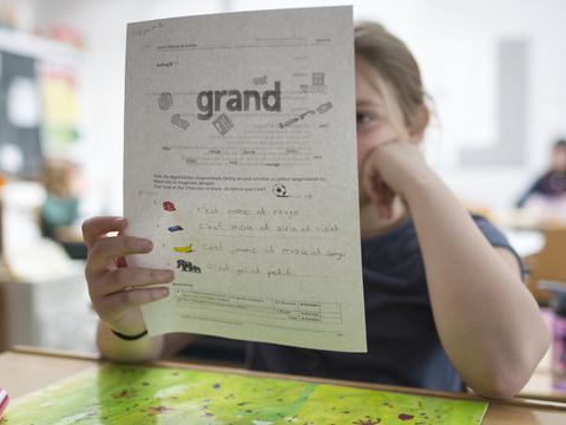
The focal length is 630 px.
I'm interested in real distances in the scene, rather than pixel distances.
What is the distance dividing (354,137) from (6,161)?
552cm

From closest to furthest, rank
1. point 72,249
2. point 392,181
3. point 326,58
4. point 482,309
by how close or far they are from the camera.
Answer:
point 326,58, point 482,309, point 392,181, point 72,249

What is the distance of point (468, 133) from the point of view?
582 cm

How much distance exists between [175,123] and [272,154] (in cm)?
12

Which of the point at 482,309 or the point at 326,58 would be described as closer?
the point at 326,58

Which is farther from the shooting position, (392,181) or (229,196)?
(392,181)

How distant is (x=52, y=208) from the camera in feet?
15.4

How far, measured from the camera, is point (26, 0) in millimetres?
6242

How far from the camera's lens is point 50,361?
3.02 feet

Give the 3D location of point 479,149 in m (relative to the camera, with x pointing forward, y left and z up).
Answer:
(5.81, -1.81, 0.58)

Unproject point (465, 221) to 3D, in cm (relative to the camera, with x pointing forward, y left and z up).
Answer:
(86, -25, -1)

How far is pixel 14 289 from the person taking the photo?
3.19 m

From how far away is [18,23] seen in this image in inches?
228

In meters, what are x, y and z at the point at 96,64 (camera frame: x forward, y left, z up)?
(6.53, 1.92, 1.52)

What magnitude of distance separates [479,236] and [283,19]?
408 millimetres

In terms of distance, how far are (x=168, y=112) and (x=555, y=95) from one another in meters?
5.63

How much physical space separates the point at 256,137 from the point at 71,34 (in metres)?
6.23

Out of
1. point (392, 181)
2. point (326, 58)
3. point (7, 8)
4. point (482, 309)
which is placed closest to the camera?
point (326, 58)

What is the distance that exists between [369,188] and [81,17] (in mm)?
6304

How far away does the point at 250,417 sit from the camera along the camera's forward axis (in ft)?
2.26

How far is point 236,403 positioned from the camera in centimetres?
73

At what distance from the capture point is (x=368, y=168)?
965mm

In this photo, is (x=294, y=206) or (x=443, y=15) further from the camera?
(x=443, y=15)
